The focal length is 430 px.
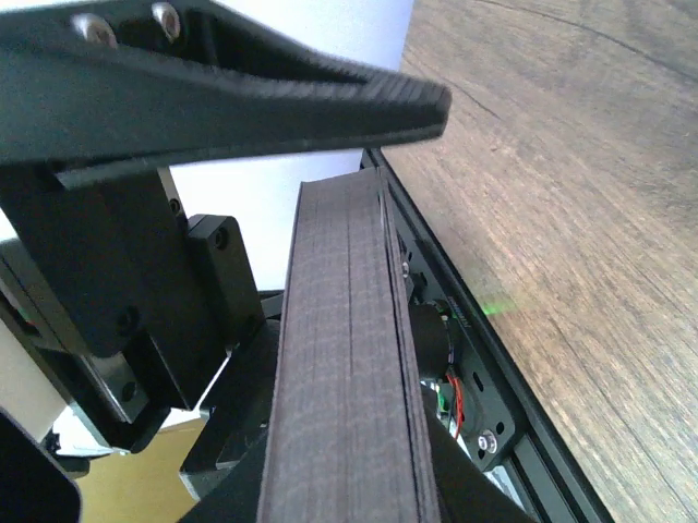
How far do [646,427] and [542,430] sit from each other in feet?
0.234

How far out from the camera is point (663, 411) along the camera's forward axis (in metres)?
0.186

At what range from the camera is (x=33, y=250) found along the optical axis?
0.269ft

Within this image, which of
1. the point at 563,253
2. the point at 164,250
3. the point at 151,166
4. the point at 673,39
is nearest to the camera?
the point at 151,166

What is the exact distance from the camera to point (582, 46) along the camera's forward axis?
0.724 feet

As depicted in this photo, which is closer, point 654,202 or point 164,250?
point 164,250

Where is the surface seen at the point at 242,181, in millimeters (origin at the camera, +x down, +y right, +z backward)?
(-106, -138, -563)

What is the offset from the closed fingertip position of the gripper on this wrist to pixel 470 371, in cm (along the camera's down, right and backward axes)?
(4.7, 9.1, -22.2)

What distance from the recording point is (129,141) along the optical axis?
6.9cm

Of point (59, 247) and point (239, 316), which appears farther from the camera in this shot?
point (239, 316)

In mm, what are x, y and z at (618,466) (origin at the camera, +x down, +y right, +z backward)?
(102, 135, -208)

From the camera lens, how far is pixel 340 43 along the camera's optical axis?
0.473m

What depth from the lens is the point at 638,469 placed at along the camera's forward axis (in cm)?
19.9

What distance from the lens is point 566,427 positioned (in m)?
0.240

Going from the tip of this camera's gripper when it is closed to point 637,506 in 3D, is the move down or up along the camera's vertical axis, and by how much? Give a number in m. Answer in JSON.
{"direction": "down", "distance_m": 0.082}

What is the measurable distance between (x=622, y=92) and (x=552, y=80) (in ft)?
0.164

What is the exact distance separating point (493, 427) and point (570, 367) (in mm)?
81

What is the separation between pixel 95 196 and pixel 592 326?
23.0 cm

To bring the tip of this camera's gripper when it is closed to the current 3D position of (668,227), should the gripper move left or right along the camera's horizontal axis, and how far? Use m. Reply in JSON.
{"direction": "right", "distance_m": 0.137}

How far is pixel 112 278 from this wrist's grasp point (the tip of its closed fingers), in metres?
0.066

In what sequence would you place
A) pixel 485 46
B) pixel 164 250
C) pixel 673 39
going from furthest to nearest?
pixel 485 46, pixel 673 39, pixel 164 250

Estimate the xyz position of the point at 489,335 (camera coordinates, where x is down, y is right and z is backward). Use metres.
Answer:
(0.053, 0.103, -0.308)

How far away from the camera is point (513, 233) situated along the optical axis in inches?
11.04

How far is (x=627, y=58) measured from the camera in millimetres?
197

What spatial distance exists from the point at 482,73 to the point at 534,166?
0.093m

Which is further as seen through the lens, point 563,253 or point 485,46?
point 485,46

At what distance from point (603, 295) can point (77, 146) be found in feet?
0.753
